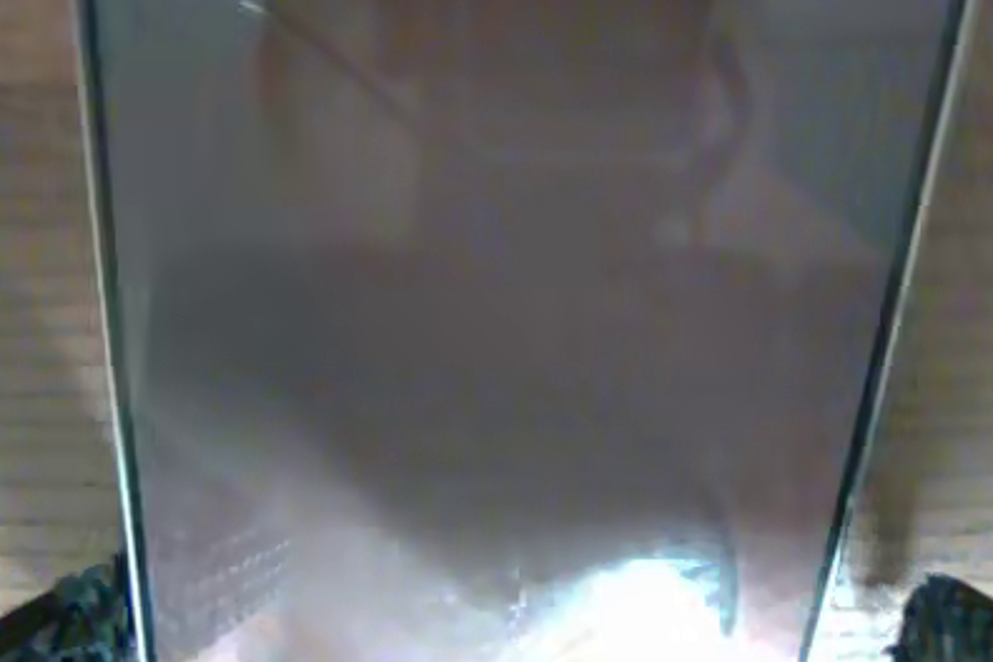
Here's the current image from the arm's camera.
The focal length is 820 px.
> As the gripper's camera sees it, which way, up or down, to aim at the phone seen at column 515, row 126?
up
> Ignoring left-right and up-down, how far ahead of the fingers along the tool axis is the phone seen at column 515, row 126? Measure in cm. Leave out the unit.
1.0
